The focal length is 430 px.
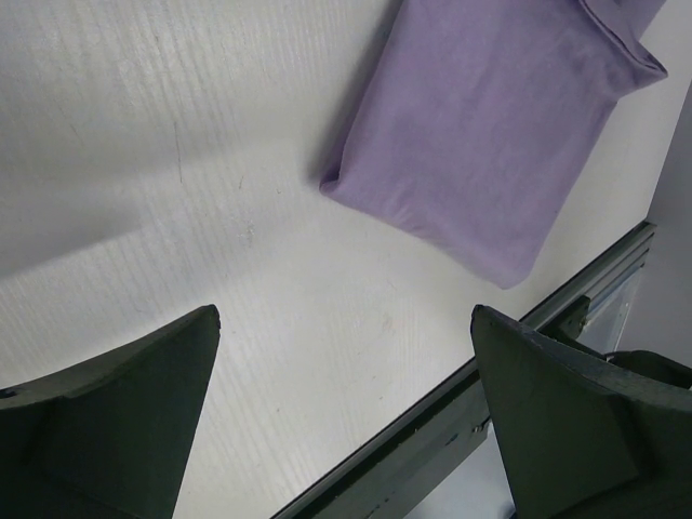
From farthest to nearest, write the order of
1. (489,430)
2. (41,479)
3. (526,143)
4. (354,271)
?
(489,430) → (526,143) → (354,271) → (41,479)

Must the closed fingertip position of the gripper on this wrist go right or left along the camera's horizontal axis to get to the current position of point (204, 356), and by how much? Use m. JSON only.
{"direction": "left", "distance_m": 0.043}

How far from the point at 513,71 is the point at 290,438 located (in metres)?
0.282

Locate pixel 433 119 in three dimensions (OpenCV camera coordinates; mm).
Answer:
(50, -83, 239)

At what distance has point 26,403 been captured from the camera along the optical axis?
0.067 m

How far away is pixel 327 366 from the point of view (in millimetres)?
286

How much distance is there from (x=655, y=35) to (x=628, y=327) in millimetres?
539

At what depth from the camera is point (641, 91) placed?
42.2 centimetres

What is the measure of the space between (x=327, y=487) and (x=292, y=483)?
47 millimetres

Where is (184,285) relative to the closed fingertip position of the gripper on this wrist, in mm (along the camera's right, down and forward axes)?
(-73, -8, 48)

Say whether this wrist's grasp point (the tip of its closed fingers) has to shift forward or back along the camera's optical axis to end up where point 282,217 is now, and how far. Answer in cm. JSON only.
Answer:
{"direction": "forward", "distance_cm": 6.7}

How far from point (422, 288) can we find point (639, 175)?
384 millimetres

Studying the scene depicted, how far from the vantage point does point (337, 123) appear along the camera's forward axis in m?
0.215

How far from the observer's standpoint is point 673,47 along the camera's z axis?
1.396 feet

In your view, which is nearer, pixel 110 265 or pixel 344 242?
pixel 110 265

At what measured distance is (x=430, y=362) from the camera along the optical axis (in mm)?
372

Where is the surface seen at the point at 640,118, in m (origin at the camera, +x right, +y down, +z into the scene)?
(0.316, -0.158, 0.447)

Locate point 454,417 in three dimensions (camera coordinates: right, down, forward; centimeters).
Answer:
(11.5, 15.9, 44.6)

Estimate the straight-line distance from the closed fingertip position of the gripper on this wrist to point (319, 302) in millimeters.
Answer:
109

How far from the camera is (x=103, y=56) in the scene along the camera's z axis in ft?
0.472

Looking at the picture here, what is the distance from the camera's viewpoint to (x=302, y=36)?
18.5 cm

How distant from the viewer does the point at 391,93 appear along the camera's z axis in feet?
0.698

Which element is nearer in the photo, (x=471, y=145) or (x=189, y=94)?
(x=189, y=94)

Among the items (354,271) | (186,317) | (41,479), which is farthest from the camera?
(354,271)

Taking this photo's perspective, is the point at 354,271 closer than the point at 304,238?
No

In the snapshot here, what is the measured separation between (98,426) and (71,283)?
109mm

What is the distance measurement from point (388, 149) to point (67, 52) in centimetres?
14.1
